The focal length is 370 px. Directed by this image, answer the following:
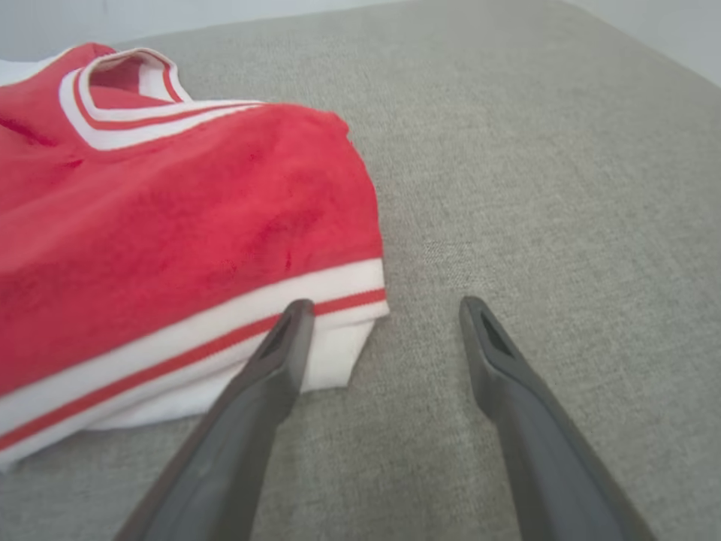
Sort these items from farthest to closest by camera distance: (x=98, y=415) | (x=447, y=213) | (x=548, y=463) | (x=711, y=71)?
1. (x=711, y=71)
2. (x=447, y=213)
3. (x=98, y=415)
4. (x=548, y=463)

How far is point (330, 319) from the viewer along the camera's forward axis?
0.11 m

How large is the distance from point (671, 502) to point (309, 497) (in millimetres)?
87

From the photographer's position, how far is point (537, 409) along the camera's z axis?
0.224ft

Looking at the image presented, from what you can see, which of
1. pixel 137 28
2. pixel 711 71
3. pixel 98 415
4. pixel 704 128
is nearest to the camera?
pixel 98 415

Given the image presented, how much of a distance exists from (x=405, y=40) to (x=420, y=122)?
10.4 cm

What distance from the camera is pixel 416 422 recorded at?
9.3 centimetres

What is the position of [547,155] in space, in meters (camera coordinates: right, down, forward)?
(0.081, -0.050, 0.155)

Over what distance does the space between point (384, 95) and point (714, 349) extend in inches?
6.91

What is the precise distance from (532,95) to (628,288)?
0.411 ft

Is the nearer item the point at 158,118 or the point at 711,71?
the point at 158,118

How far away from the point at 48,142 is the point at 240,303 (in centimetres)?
13.3

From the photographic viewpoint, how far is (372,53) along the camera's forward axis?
233 millimetres

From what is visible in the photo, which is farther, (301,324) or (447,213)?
(447,213)

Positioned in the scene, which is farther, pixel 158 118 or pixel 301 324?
pixel 158 118

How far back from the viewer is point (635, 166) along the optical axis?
14.7cm

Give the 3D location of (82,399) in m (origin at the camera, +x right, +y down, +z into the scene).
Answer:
(-0.071, 0.033, 0.097)

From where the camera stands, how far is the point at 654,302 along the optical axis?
10.6cm

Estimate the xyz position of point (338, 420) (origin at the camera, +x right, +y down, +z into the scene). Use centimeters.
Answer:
(-0.6, 3.9, 9.5)

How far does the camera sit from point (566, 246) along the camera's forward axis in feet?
0.40

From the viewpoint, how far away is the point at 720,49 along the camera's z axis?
549 mm

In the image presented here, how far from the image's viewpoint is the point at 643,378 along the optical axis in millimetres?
93

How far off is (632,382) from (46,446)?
162 mm
